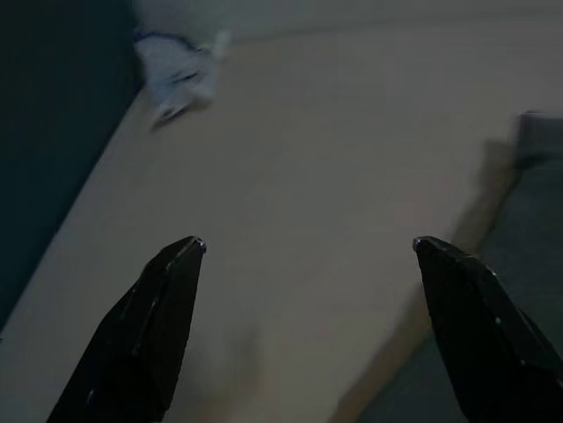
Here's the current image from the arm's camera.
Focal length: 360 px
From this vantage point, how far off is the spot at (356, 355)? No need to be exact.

14in

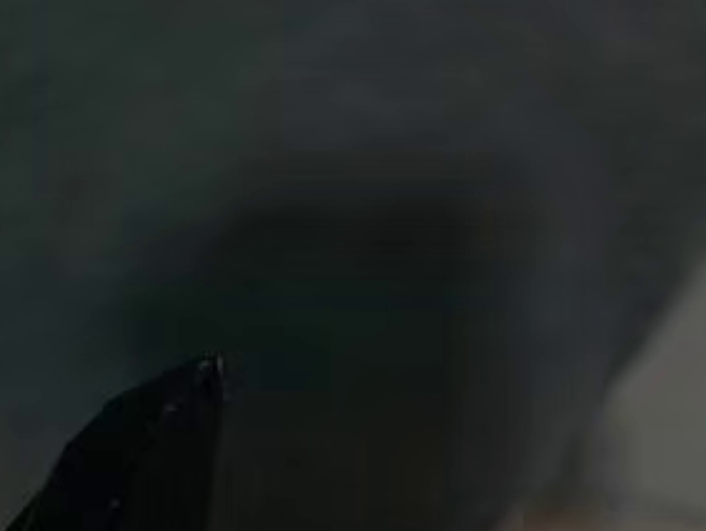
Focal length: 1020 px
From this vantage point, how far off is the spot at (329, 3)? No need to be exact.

6in

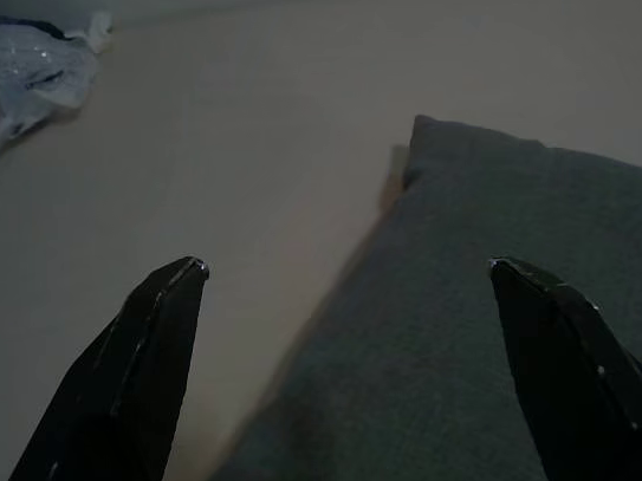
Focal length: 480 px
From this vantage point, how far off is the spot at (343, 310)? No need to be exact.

13in

